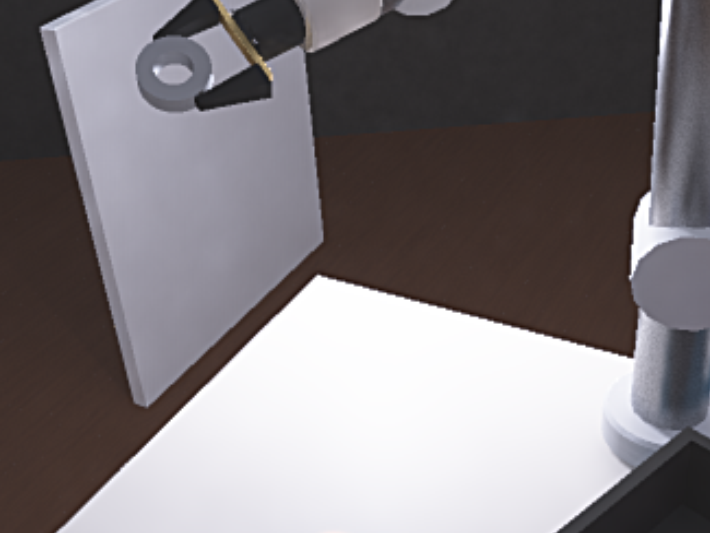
Distance from the spot at pixel (405,252) to the spot at pixel (700,306) (feet)? Leave out the unit. 6.8
Camera-to-spot at pixel (77,376) range (feet)? Leave out the unit. 8.2
Between the spot at pixel (173,263) and the spot at pixel (363,507), how far is it (feet)? Leave out the unit. 5.1
what depth is the spot at pixel (405,252) at
Report lengths in feet. Leave out the unit. 9.4
Say how much deeper the spot at pixel (186,383) sits than the spot at pixel (363,507). Report lengths in feet. Leave out the unit. 5.2
What is the distance between the camera and the spot at pixel (700,306) (feet)? Leave out the unit. 2.6
